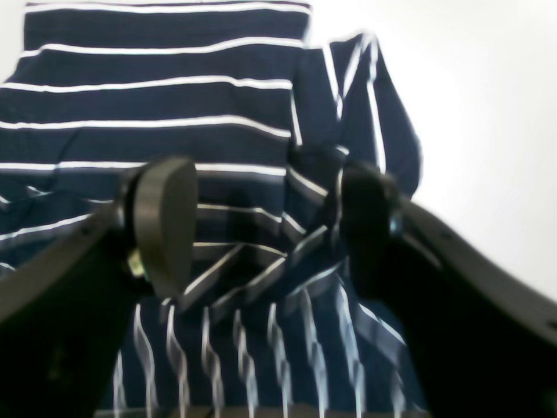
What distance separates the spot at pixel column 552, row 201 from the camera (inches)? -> Roughly 8.3 in
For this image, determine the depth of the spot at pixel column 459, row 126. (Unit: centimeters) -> Roughly 20.5 cm
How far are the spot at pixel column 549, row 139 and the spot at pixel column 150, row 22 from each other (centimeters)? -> Roughly 26.3 cm
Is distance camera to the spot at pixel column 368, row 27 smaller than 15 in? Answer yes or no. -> Yes
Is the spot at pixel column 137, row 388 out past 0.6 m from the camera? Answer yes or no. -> No
